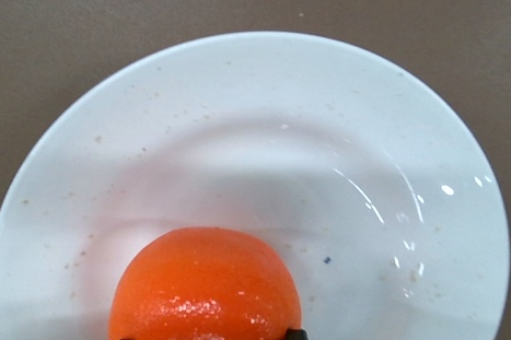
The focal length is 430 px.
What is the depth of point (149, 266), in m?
0.15
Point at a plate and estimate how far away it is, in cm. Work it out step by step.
Location: (429, 142)
Edges: (1, 205), (508, 227)
Apparent size = sqrt((508 - 1)^2 + (227 - 205)^2) = 507 px
True size: about 21.3 cm
Depth = focal length * true size / apparent size = 430 * 21.3 / 507 = 18.1 cm
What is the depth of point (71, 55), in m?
0.18
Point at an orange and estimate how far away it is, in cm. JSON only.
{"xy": [204, 324], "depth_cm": 13.9}
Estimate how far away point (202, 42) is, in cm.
15.1
